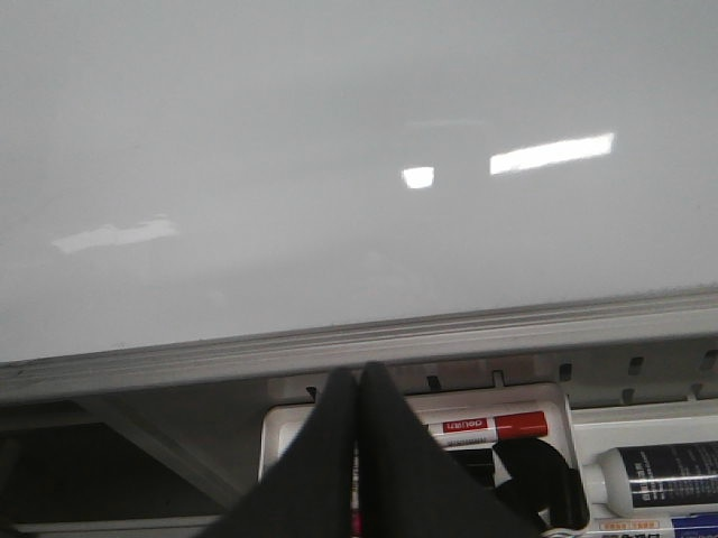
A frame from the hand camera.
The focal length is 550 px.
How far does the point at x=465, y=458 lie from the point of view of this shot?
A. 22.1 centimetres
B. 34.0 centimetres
B. 34.0 centimetres
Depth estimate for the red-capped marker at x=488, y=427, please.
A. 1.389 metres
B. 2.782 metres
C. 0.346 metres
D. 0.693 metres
C. 0.346 metres
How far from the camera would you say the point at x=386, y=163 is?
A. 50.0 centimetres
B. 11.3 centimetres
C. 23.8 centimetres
C. 23.8 centimetres
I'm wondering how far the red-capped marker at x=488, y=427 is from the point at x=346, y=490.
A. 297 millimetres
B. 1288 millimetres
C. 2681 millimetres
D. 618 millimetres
A. 297 millimetres
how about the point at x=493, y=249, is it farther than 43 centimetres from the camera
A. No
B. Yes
A. No
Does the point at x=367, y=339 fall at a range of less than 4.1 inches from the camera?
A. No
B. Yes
A. No
